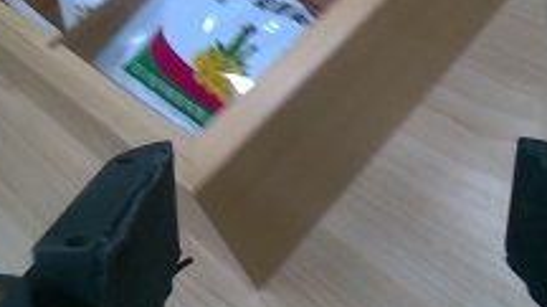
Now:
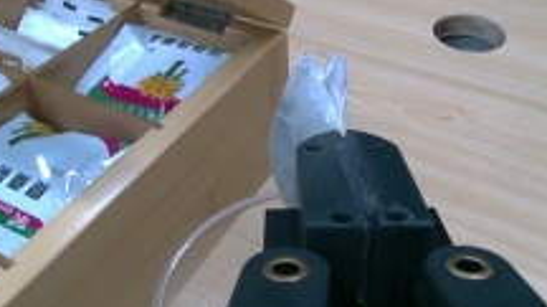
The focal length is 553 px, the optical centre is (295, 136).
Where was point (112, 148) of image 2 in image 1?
out of view
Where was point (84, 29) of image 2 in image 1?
out of view
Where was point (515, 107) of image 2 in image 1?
out of view
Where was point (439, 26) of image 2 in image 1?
out of view
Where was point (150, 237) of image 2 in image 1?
out of view
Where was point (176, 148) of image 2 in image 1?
out of view
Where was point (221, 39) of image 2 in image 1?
out of view
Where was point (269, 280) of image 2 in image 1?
on the gripper
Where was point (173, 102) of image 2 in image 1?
out of view
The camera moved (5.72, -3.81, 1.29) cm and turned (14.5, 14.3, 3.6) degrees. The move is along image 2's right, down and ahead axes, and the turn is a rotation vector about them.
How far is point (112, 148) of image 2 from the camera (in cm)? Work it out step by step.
Match in image 1: out of view, so can't triangulate
Estimated depth ≈ 20.9 cm
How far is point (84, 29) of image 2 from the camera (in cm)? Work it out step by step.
Match in image 1: out of view, so can't triangulate
Estimated depth ≈ 27.9 cm
